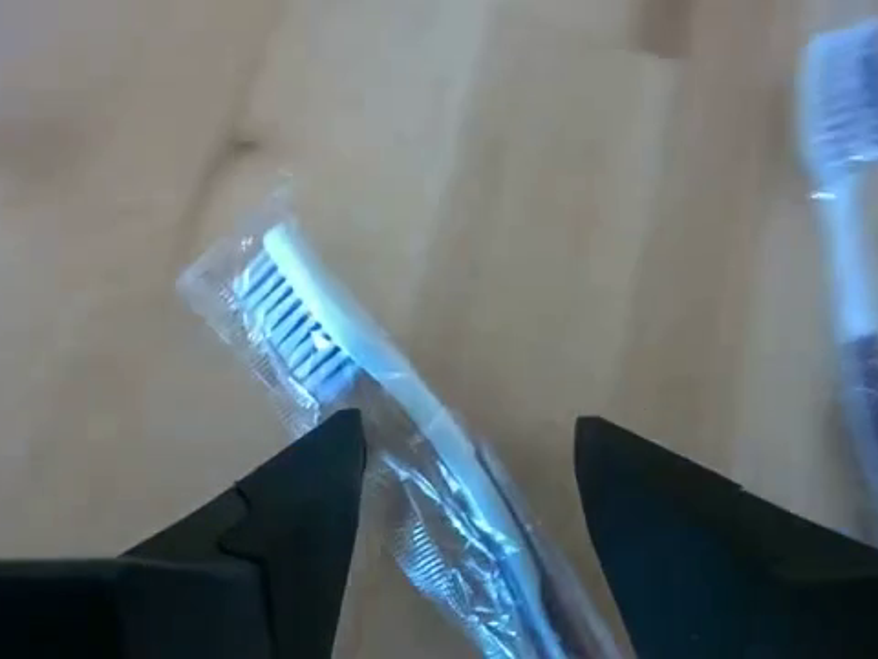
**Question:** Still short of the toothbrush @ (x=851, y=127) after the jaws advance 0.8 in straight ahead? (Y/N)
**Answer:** Y

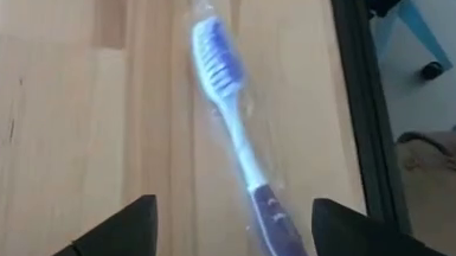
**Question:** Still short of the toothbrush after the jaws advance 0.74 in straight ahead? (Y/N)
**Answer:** Y

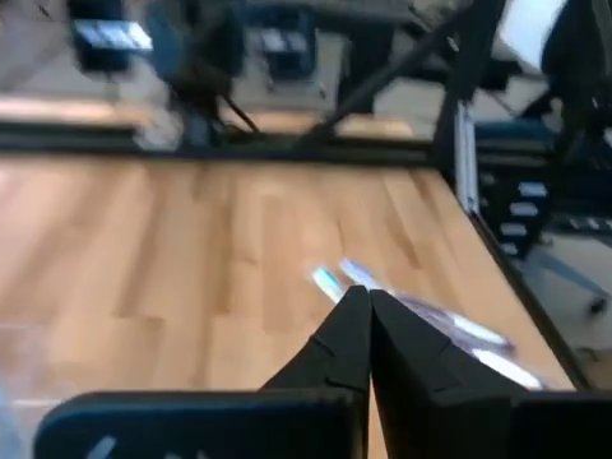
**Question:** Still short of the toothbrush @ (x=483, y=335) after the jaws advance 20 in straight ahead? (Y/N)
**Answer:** N

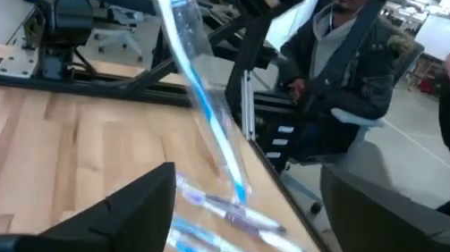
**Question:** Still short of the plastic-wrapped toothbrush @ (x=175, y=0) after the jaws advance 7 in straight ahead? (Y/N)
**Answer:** N

